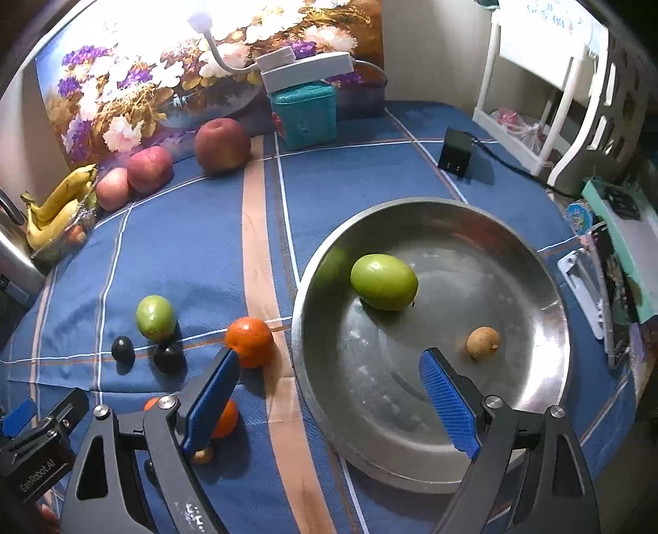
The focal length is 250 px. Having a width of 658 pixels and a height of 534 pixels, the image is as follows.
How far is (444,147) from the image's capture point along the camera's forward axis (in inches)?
9.83

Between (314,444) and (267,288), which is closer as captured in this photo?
(314,444)

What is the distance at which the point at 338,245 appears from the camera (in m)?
0.190

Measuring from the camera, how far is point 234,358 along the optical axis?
0.105 meters

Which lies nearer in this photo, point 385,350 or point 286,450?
point 286,450

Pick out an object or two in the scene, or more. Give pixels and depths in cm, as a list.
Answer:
- steel bowl [534, 287]: 17.6 cm
- green fruit [156, 317]: 16.2 cm
- lamp [308, 72]: 22.9 cm
- small brown fruit [482, 343]: 15.3 cm

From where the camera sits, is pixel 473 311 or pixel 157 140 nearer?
pixel 473 311

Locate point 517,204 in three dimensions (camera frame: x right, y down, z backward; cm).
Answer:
(24.6, -10.1, -24.9)

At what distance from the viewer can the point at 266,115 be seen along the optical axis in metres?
0.320

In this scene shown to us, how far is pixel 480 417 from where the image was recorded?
0.203 feet

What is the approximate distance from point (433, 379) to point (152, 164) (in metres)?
0.397

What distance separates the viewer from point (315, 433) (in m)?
0.152

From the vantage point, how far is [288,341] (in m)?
0.186

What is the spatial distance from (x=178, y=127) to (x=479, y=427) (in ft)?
1.526

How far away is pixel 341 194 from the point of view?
0.840ft

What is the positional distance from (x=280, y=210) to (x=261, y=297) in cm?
9.7

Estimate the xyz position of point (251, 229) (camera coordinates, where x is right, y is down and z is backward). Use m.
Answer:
(-0.075, -0.053, -0.237)

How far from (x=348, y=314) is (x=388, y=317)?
0.104 ft
